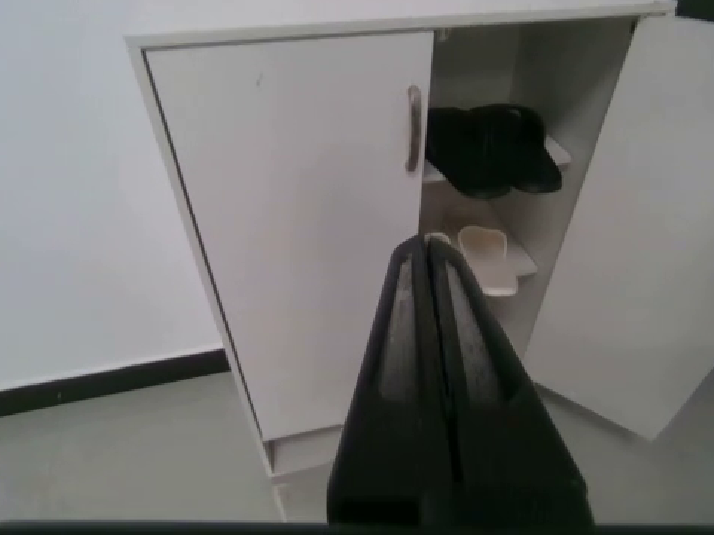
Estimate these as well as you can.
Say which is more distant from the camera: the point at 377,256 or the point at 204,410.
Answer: the point at 204,410
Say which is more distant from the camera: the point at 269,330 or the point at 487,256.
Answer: the point at 487,256
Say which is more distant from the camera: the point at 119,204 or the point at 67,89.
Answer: the point at 119,204
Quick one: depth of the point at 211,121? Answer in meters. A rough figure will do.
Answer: 0.40 metres
